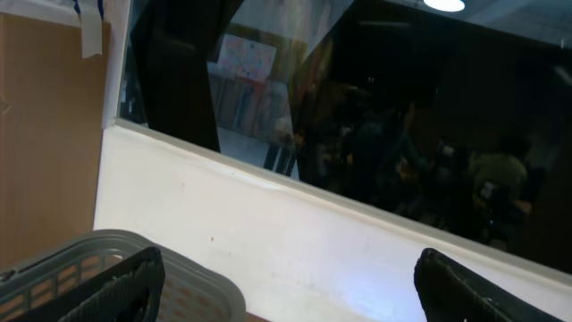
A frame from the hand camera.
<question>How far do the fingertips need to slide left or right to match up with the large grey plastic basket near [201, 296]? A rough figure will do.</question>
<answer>left: 14 centimeters</answer>
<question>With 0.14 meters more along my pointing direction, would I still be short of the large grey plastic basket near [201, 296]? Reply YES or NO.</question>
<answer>YES</answer>
